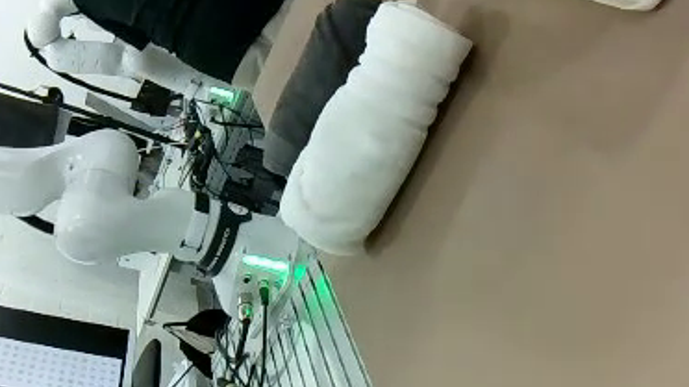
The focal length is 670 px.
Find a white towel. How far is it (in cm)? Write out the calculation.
Pixel: (376, 121)
Edges: (311, 245), (431, 16)
Size in the image = √((431 - 311)² + (245 - 16)²) = 259 px
Actual size ≈ 21.0 cm
Depth = focal length × actual size / size in the image = 670 × 21.0 / 259 = 54.3 cm
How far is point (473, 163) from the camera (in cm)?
46.7
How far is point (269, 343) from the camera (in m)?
1.143
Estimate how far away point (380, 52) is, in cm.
49.7
